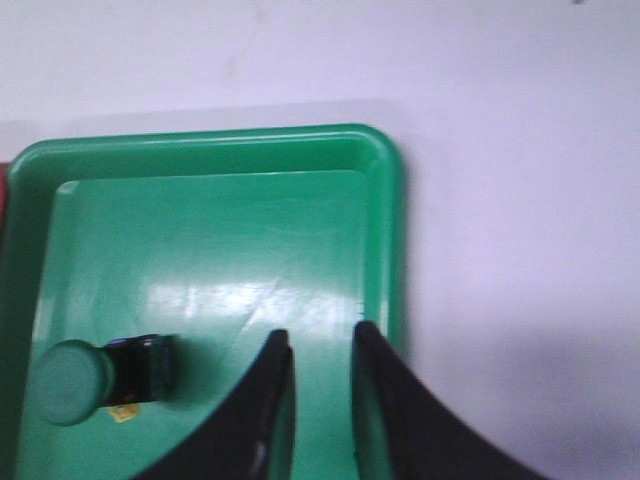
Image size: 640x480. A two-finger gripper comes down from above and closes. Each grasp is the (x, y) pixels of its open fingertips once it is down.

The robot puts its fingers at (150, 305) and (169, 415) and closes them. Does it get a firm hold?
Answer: No

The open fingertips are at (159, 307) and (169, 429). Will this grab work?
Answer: No

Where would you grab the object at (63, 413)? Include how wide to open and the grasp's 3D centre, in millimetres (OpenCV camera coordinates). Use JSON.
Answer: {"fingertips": [[102, 317], [108, 438]], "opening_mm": 60, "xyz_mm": [-108, 76, 254]}

